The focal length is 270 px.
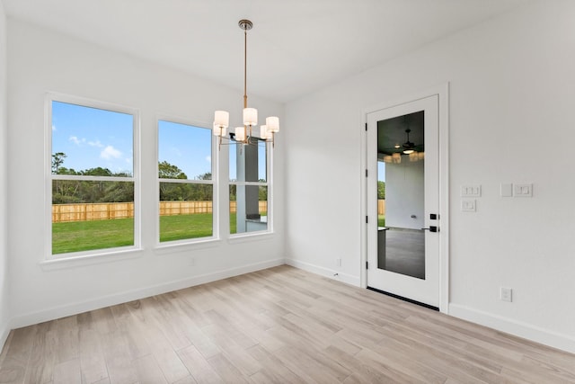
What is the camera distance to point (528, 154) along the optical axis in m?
2.45

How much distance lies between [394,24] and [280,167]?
288 cm

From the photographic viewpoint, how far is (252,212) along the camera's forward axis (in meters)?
4.81

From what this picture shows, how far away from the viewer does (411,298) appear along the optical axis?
3.25 m

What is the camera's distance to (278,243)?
16.3 ft

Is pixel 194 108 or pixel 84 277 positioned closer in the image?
pixel 84 277

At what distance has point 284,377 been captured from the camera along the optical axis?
1.95 meters

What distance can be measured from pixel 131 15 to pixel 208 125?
5.46 ft

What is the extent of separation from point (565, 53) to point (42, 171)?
16.7 feet

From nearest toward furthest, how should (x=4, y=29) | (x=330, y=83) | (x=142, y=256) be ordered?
1. (x=4, y=29)
2. (x=142, y=256)
3. (x=330, y=83)

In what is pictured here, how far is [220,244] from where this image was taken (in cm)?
417

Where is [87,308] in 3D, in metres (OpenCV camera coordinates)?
(-2.27, 1.31, 3.01)

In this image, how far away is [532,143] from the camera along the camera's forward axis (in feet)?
7.97

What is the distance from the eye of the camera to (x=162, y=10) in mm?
2535

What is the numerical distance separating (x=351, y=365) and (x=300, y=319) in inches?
33.3

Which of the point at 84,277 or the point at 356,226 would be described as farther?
the point at 356,226

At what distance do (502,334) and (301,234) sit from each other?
9.56 feet

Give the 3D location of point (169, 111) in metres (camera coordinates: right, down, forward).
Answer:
(-1.64, -1.12, 3.69)

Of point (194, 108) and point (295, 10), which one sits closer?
point (295, 10)

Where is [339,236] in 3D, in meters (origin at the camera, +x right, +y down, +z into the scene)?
(0.80, 0.68, 4.11)

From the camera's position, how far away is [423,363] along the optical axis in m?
2.10

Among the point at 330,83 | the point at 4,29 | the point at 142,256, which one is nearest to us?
the point at 4,29

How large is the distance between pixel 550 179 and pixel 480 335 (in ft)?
5.10
